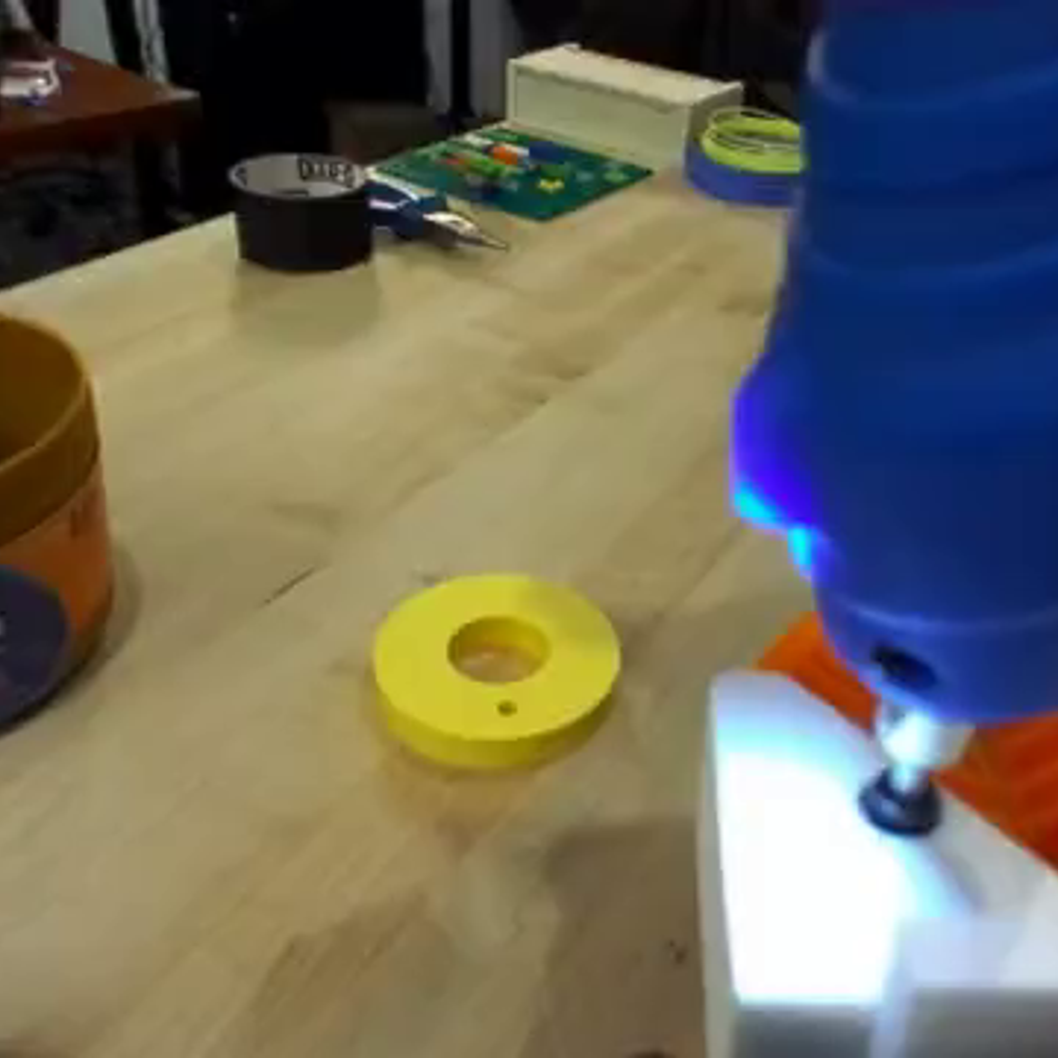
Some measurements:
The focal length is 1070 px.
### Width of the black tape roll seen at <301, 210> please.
Around 0.081 m.

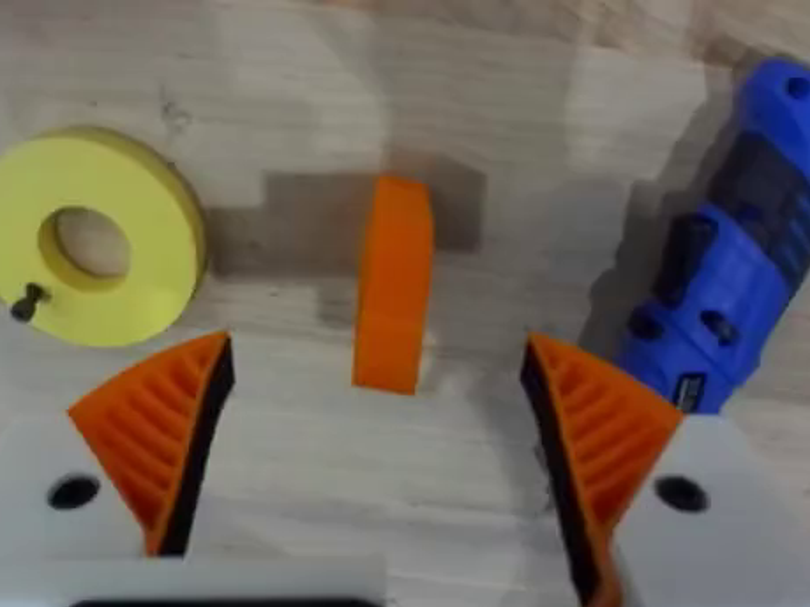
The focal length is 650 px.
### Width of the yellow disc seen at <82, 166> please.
Around 0.087 m.

